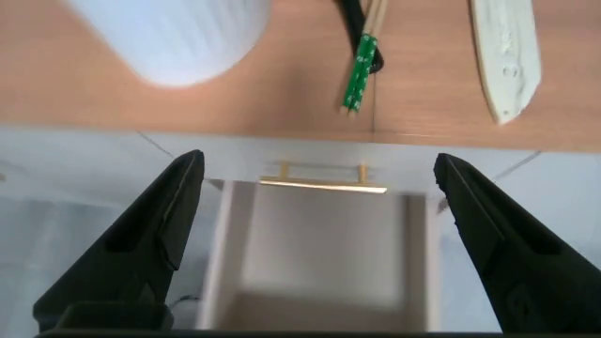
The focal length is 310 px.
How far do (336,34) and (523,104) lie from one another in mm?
150

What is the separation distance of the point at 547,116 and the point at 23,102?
445 millimetres

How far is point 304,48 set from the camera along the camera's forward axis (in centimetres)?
25.7

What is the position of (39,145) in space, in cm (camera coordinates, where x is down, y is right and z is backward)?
(-2.4, -27.5, -32.2)

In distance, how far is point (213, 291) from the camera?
415mm

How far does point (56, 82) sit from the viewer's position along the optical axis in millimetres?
291

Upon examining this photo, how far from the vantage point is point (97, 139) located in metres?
0.292

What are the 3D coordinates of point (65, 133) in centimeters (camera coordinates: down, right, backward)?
(-3.2, -21.8, -28.2)

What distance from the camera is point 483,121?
0.725ft

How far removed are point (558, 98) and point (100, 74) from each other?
380mm

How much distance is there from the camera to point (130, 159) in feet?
1.156

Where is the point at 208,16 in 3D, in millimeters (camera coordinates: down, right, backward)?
(-95, -57, -190)

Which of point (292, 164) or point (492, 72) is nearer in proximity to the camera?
point (492, 72)

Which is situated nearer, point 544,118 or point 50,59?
point 544,118

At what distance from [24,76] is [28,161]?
0.475 ft

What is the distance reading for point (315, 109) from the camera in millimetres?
240

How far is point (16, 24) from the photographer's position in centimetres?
32.9

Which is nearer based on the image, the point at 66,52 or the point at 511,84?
the point at 511,84

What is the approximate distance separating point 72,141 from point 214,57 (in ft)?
0.604

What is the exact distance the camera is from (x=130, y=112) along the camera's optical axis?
26.5 centimetres

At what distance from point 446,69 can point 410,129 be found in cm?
5.7
